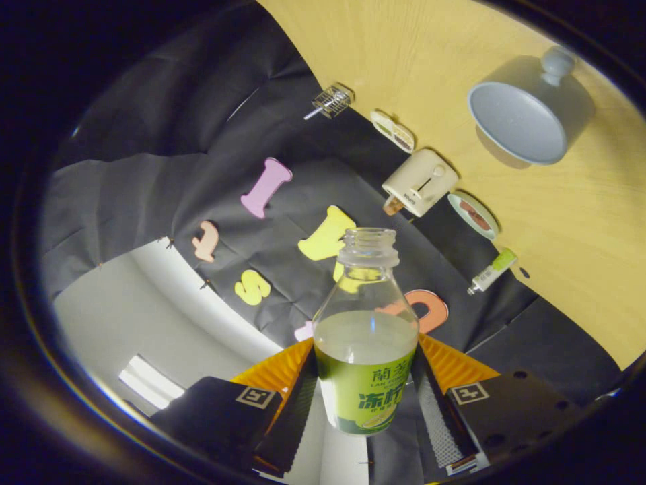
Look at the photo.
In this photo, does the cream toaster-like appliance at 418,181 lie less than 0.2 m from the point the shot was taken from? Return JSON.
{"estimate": false}
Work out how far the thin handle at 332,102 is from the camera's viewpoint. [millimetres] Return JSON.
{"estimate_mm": 472}
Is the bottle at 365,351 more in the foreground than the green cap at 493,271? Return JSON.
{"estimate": true}
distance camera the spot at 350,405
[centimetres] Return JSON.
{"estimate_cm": 9.8}
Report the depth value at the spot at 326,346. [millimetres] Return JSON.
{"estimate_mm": 104}
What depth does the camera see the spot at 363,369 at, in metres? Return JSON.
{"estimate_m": 0.092}
